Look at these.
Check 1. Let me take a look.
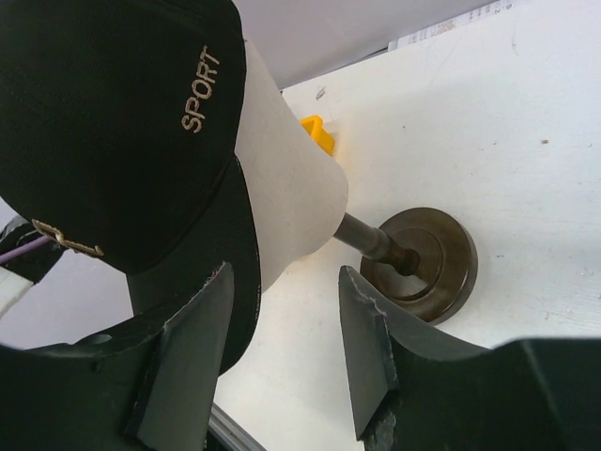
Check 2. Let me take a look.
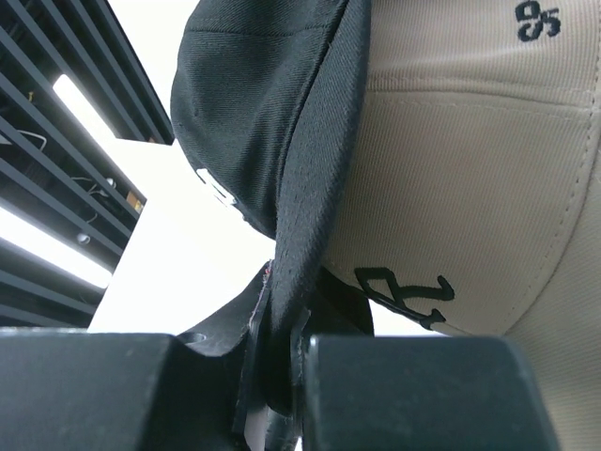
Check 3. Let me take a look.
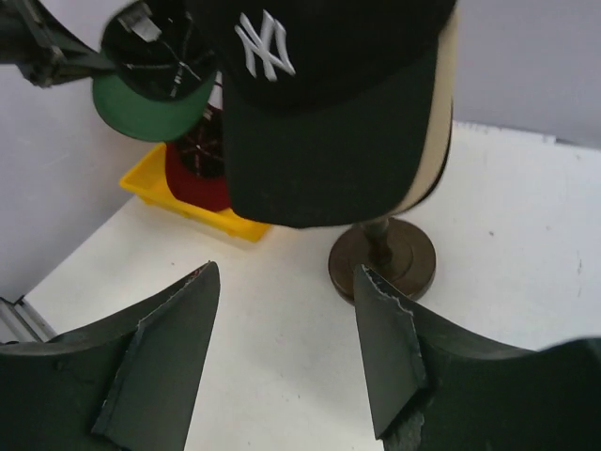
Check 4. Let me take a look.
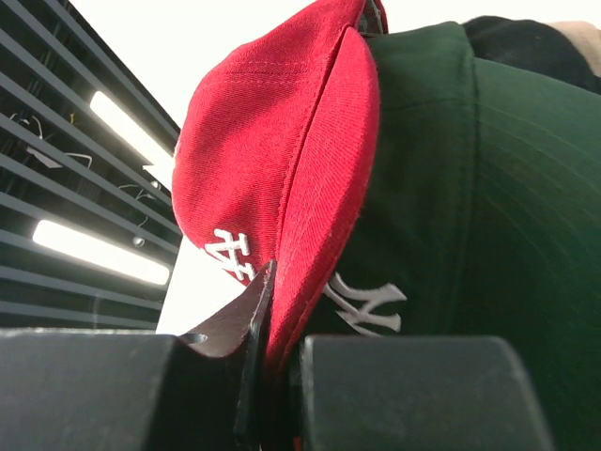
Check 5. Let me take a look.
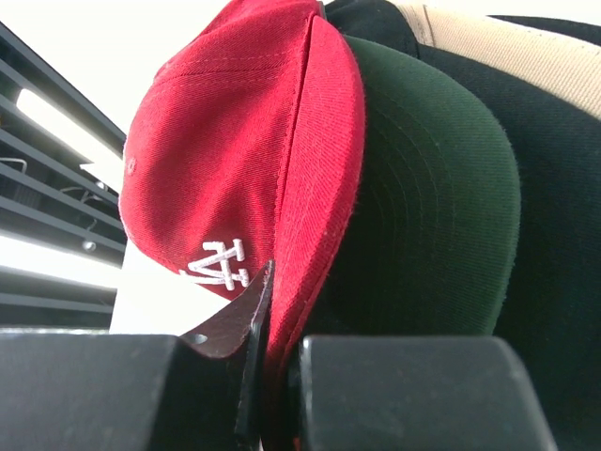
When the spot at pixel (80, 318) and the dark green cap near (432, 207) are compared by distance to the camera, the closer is the dark green cap near (432, 207).
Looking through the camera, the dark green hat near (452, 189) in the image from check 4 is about 12.5 centimeters away.
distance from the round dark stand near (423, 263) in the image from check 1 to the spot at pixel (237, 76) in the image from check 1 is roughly 32.8 centimeters
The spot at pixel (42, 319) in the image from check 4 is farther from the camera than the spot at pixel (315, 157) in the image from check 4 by 185.4 centimeters.
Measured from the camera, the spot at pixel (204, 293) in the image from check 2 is 78.8 centimeters away.
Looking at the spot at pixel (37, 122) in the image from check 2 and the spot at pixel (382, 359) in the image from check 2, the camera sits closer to the spot at pixel (382, 359) in the image from check 2.
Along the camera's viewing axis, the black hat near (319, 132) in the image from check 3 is 22.5 centimeters out.
